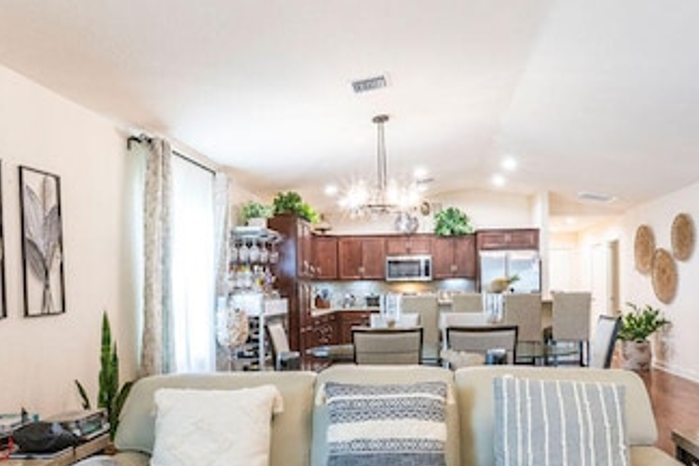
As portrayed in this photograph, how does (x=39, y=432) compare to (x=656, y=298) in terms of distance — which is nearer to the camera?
(x=39, y=432)

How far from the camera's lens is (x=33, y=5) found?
2.88 meters

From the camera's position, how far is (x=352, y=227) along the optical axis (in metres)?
10.7

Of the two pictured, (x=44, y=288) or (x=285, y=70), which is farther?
(x=285, y=70)

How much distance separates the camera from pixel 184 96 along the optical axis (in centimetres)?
433

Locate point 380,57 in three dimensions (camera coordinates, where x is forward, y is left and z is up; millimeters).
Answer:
(4357, -218, 1130)

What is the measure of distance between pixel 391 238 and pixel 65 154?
260 inches

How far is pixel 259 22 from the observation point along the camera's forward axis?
3.51 m

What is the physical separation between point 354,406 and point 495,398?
526 mm

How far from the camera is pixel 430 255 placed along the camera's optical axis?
1006cm

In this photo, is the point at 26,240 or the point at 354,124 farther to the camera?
the point at 354,124

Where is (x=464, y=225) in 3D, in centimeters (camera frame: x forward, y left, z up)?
(1022, -186, 9)

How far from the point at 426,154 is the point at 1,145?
539cm

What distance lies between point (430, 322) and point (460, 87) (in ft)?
6.86

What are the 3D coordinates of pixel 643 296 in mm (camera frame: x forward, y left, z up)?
(9281, -4406, -960)

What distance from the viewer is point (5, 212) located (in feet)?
11.0

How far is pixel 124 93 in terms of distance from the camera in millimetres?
4088

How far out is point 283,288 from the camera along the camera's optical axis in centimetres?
771

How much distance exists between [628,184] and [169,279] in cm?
604

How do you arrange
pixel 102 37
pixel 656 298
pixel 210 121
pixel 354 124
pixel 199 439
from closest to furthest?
1. pixel 199 439
2. pixel 102 37
3. pixel 210 121
4. pixel 354 124
5. pixel 656 298

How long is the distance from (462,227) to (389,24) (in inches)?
261

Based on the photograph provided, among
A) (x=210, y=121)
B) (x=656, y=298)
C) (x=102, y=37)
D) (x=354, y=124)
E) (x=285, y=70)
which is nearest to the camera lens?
(x=102, y=37)

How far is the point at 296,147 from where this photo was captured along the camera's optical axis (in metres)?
6.45
